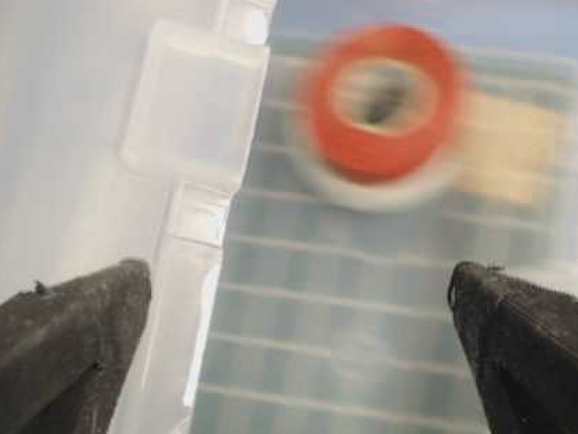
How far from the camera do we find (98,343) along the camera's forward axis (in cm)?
14.0

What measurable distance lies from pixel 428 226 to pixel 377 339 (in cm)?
5.7

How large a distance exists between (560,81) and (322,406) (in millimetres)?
185

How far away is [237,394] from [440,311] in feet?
0.316

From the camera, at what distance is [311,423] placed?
381mm

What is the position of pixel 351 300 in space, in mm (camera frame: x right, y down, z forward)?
(28, 37, 396)

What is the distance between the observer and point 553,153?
1.327 feet

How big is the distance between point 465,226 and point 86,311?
0.288m

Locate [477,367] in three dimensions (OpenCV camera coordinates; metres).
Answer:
(0.033, 0.026, 0.153)

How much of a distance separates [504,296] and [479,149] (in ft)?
0.917

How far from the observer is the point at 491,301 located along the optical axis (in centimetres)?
14.2

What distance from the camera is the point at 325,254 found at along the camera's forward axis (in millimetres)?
404

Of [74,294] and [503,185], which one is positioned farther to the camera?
[503,185]

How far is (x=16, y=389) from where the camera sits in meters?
0.109

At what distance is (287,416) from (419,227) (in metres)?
0.103

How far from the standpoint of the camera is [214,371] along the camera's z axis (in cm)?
39.3

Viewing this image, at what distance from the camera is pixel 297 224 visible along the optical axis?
0.410m

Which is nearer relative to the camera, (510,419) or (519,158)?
(510,419)

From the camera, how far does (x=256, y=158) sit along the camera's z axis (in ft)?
1.383

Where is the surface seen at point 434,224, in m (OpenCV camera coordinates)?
(0.066, 0.003, 0.402)

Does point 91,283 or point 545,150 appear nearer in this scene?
point 91,283
